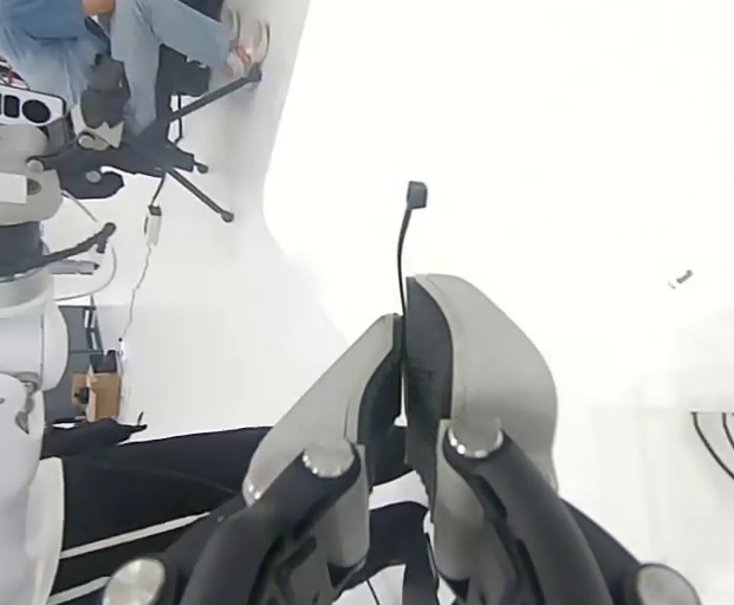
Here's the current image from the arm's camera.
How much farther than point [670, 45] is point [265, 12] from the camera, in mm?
2045

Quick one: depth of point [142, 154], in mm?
2321

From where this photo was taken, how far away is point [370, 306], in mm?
453

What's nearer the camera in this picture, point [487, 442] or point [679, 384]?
point [487, 442]

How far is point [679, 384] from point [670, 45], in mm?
162

